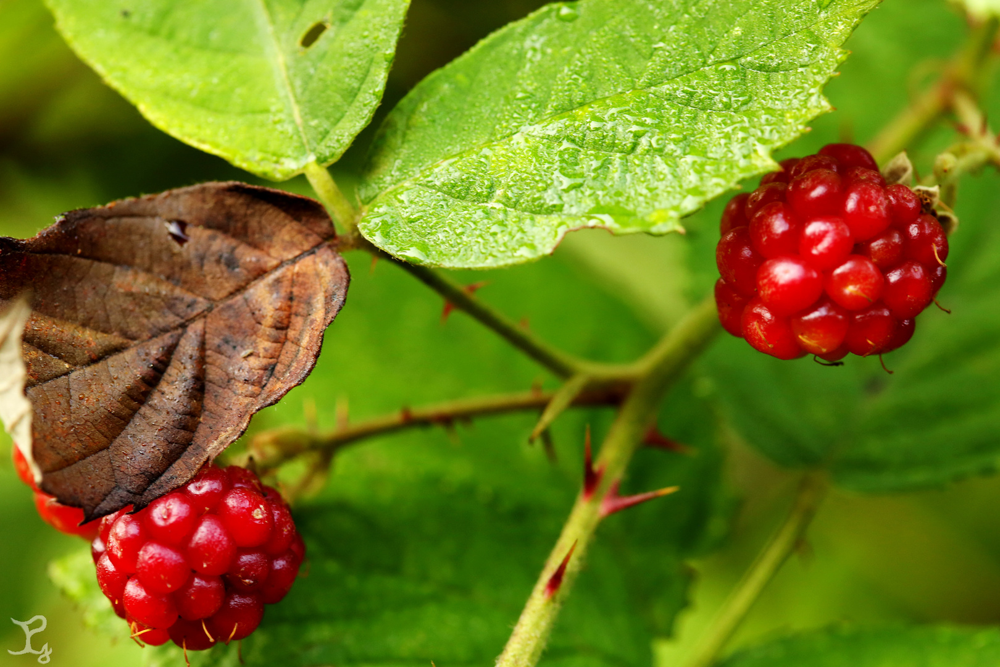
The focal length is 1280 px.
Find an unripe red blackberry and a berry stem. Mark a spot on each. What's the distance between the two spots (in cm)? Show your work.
Unripe red blackberry: at (827, 258), depth ≈ 7.5 cm
Berry stem: at (410, 418), depth ≈ 9.6 cm
Difference in the image plane ≈ 2.8 cm
Depth difference = 9.6 − 7.5 = 2.1 cm
Distance = √(difference in the image plane² + depth difference²) = √(2.8² + 2.1²) = 3.5 cm
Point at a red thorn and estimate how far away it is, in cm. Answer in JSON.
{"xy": [628, 501], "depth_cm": 8.5}
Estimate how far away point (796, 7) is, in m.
0.075
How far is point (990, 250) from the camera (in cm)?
11.7
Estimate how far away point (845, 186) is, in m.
0.076
